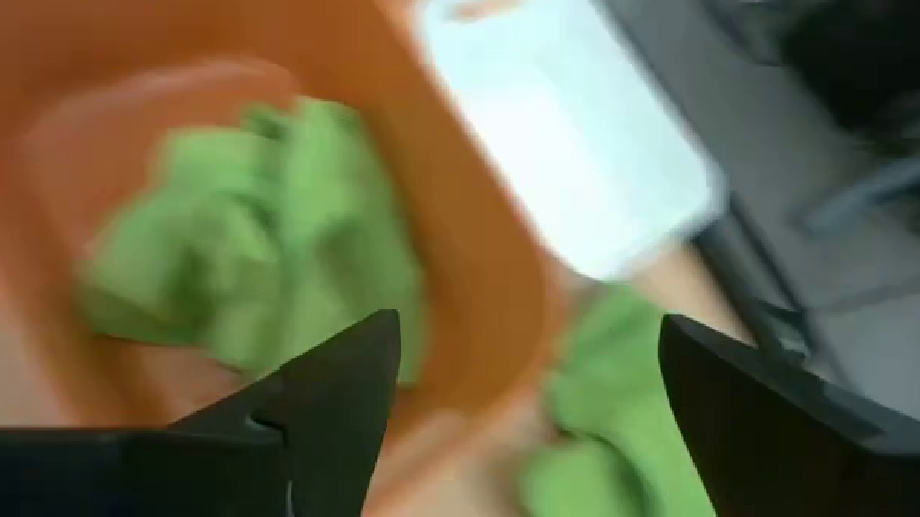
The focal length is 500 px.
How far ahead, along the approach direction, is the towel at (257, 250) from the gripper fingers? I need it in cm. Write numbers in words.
eleven centimetres
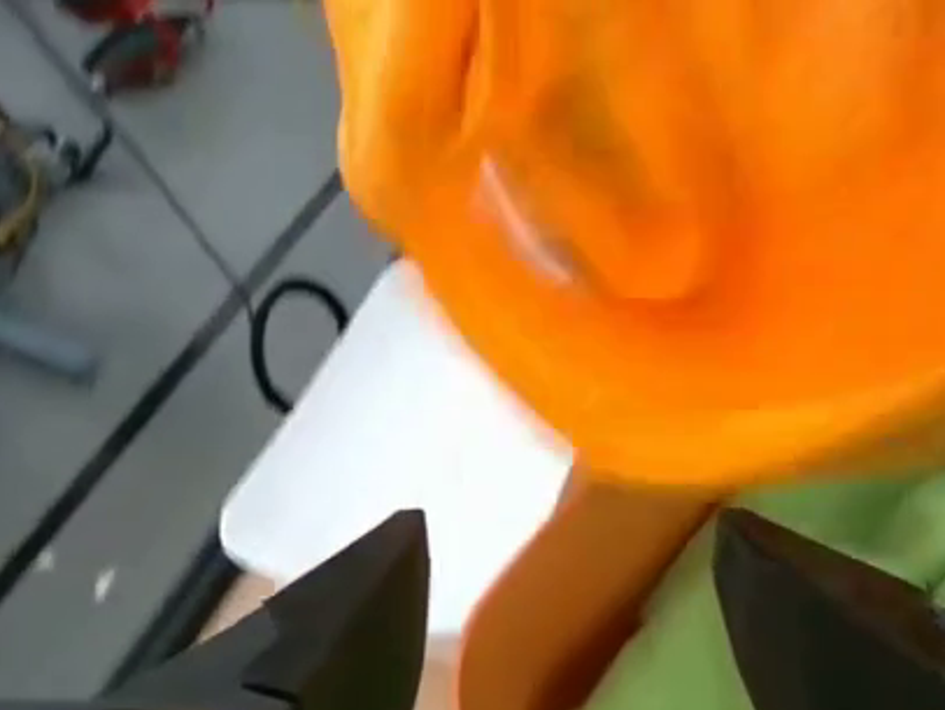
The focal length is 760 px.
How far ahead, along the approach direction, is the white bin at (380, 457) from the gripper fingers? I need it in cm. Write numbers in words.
twenty-four centimetres
